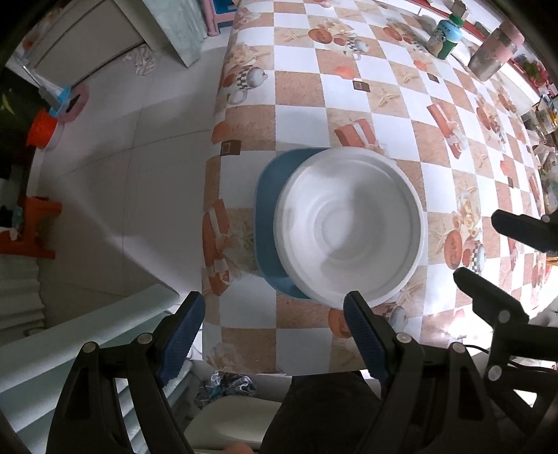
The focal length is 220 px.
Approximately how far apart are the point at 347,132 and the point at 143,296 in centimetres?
78.3

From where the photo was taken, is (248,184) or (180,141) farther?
(180,141)

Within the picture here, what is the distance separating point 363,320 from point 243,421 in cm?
71.4

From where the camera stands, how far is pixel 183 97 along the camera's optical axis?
836mm

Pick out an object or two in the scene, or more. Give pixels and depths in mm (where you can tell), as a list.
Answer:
- white bowl (349,227): 200 mm
- pink-and-metal cup (495,56)
- blue plate (270,206)
- blue-and-green bottle (446,35)
- orange stool (31,224)

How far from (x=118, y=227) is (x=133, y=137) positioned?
473mm

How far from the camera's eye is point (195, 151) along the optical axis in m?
0.821

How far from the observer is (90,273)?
851 millimetres

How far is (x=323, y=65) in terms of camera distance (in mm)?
229

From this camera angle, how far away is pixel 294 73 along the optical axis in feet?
0.752

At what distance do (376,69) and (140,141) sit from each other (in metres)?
1.058

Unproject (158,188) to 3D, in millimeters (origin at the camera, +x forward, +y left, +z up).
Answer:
(830, 510, 218)

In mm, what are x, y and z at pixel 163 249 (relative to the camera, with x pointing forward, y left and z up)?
(821, 469, -47)

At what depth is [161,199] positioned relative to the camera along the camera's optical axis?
82.7 cm

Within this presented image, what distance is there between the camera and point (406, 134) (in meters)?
0.220

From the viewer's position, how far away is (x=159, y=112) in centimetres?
84.3

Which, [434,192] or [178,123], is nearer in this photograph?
[434,192]

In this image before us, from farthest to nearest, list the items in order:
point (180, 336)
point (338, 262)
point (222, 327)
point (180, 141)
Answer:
point (180, 141), point (222, 327), point (338, 262), point (180, 336)
